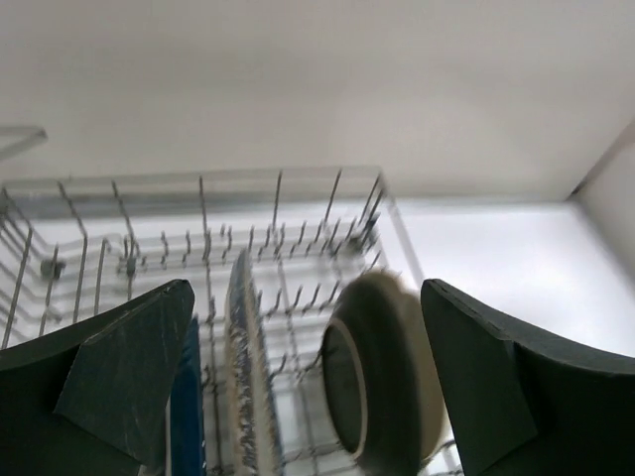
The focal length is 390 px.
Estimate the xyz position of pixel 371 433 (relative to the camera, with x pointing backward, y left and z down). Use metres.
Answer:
(-0.338, -0.045, 0.167)

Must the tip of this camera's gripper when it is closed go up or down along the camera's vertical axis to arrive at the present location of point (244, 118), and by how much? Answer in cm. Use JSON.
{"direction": "up", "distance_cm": 20.4}

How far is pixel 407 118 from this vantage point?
0.64 m

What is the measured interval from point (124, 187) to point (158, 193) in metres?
0.05

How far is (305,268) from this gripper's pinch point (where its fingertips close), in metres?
0.49

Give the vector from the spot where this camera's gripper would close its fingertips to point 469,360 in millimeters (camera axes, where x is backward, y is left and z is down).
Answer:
(48, -45, 14)

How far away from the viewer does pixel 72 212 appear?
619mm

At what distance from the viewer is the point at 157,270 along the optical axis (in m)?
0.58

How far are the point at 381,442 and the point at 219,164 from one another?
1.601 ft

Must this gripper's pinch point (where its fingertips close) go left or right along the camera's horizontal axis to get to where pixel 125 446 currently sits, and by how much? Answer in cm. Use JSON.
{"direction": "left", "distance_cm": 4.3}

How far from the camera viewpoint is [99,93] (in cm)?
51.1

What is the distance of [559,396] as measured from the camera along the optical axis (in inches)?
2.51

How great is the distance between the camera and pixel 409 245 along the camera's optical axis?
70.5 cm

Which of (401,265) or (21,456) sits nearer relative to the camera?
(21,456)

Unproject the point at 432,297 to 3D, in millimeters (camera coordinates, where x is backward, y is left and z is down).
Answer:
(-135, -39, 19)

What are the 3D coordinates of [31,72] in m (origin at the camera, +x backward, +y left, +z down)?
(-0.475, 0.357, -0.211)

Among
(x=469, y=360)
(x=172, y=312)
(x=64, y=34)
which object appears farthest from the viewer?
(x=64, y=34)

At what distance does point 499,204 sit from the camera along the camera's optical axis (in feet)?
2.69

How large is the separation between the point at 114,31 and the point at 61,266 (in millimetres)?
324

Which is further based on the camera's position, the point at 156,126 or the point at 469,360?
the point at 156,126

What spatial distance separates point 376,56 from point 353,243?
288 mm

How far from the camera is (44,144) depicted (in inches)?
21.92

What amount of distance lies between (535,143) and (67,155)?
2.674 feet

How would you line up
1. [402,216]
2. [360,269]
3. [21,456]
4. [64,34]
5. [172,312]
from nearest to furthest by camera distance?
1. [21,456]
2. [172,312]
3. [64,34]
4. [360,269]
5. [402,216]

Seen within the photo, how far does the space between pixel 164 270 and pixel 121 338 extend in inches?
20.55

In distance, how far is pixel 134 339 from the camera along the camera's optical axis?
4.03 inches

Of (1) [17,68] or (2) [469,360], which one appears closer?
(2) [469,360]
